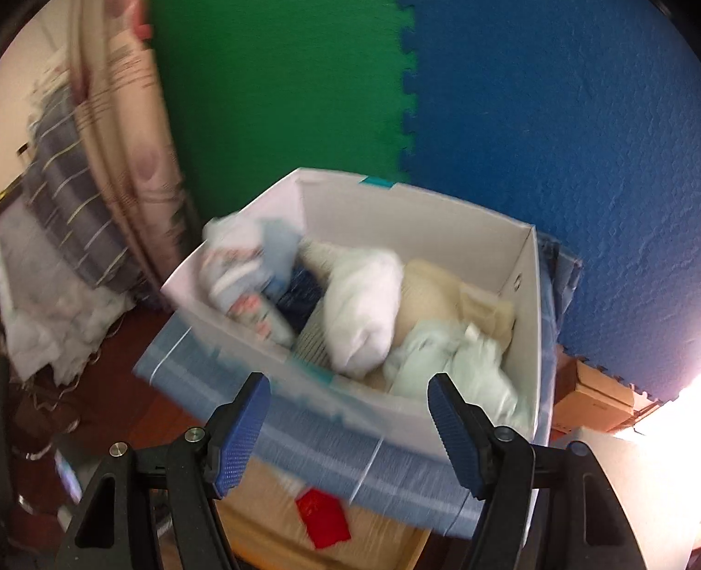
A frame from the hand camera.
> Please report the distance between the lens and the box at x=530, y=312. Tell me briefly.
7.7 in, roughly.
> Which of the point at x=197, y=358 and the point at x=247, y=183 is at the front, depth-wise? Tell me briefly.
The point at x=197, y=358.
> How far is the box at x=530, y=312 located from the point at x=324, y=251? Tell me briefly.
Around 8.1 in, point to point.
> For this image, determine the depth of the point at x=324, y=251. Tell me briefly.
11.6 in, roughly.
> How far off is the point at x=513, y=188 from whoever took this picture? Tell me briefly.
Around 15.1 in.
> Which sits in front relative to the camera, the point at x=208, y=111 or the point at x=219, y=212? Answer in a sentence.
Pretty sure it's the point at x=208, y=111.
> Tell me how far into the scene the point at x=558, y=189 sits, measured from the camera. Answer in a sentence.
Its depth is about 13.3 in.
